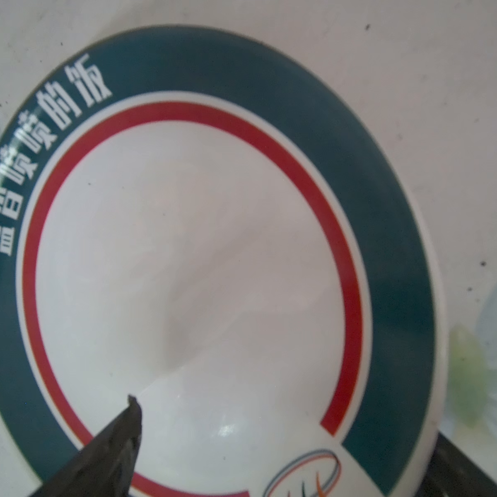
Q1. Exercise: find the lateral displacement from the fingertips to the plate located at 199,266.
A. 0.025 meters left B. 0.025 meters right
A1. A.

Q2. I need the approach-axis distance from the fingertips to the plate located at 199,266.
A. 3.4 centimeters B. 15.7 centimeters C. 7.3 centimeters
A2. A.

